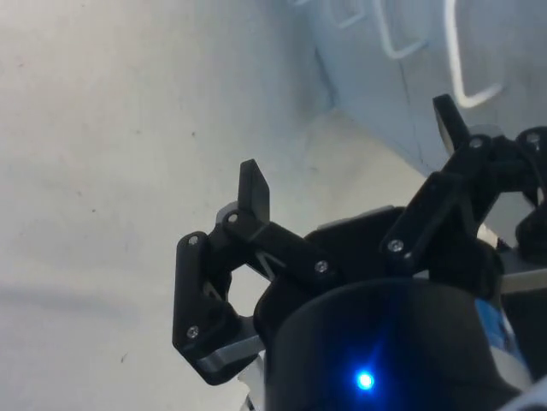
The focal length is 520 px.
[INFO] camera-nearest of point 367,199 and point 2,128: Point 2,128.
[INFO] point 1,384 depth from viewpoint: 24.6 inches.
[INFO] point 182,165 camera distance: 21.8 inches.
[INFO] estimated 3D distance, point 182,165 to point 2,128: 6.7 inches.
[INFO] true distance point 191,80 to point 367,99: 6.8 inches.
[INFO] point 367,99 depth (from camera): 18.8 inches.
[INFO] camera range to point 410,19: 12.4 inches.
